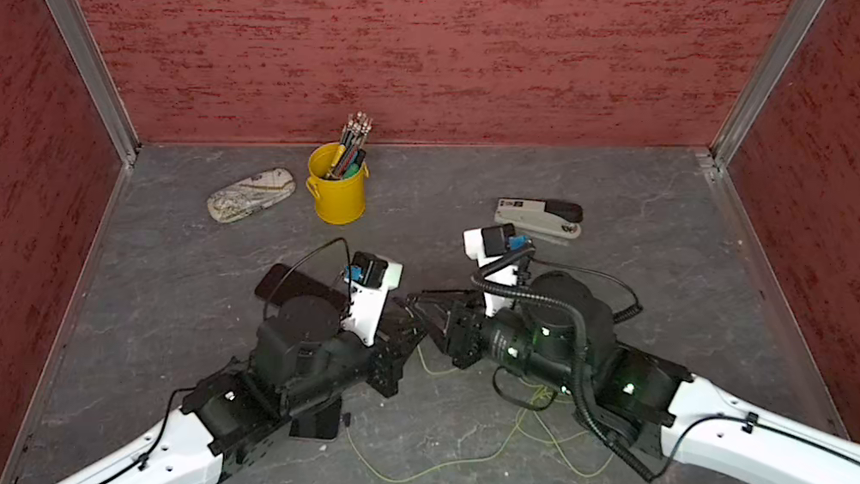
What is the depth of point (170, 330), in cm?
98.5
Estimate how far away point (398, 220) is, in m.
1.134
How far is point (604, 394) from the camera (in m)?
0.567
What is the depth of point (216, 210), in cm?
110.3
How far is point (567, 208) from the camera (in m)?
1.100
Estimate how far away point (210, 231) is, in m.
1.105
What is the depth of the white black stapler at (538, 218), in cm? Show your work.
Edge pixels: (493, 215), (582, 220)
Actual size ≈ 15.3 cm
Size in the image = sqrt((582 - 493)^2 + (220 - 215)^2) = 89 px
Focal length ≈ 620 px
Depth = focal length * actual size / size in the image = 620 * 15.3 / 89 = 106.6 cm
